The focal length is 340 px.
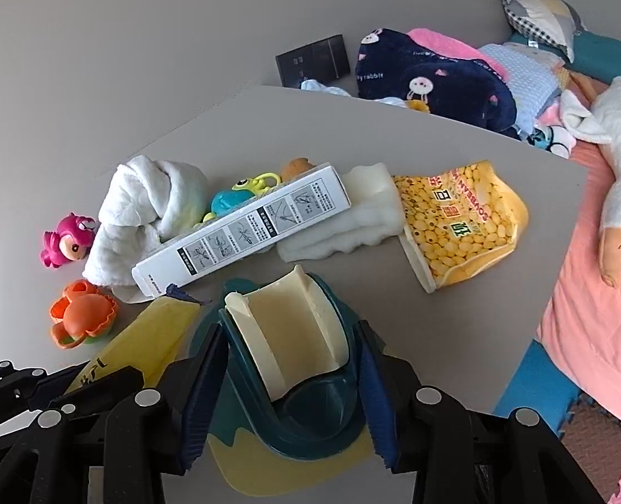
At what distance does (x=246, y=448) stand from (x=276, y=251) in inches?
5.67

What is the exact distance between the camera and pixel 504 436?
0.07 m

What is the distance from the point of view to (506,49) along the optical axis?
2.636ft

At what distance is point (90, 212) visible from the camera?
13.18 inches

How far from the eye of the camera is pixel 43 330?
8.54 inches

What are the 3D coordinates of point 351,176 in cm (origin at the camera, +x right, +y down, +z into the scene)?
(2.6, -4.7, 21.1)

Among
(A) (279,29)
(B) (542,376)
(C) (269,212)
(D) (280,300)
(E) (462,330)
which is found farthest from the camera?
(B) (542,376)

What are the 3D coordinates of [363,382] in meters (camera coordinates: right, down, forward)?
(0.017, 0.041, 0.102)

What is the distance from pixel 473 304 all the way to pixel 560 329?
692mm

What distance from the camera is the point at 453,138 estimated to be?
29.8 centimetres

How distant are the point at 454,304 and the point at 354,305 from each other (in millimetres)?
58

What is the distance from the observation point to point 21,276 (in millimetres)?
277

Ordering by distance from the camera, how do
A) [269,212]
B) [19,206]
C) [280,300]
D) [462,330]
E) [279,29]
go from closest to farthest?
[280,300] < [462,330] < [269,212] < [19,206] < [279,29]

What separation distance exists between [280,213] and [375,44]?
523 mm

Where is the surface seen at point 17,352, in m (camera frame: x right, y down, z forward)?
(-0.248, 0.088, 0.203)

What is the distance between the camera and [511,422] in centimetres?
6.6

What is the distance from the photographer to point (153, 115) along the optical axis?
424 mm

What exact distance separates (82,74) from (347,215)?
39.2 centimetres

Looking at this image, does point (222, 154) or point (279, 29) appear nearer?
point (222, 154)

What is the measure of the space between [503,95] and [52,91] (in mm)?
648

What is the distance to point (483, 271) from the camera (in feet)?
0.62

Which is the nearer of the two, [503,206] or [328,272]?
[503,206]

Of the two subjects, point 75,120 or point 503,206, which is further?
point 75,120
